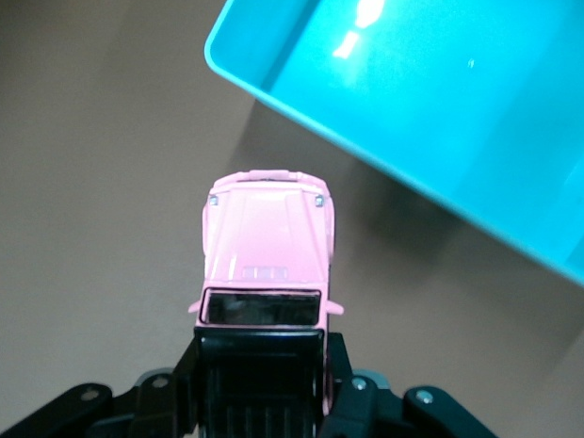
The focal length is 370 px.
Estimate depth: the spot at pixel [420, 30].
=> The depth is 0.297m.
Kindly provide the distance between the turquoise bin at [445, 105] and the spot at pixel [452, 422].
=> ~0.261m
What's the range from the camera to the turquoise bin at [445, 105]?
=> Somewhere near 0.294m.
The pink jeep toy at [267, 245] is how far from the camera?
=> It's about 0.137m away.
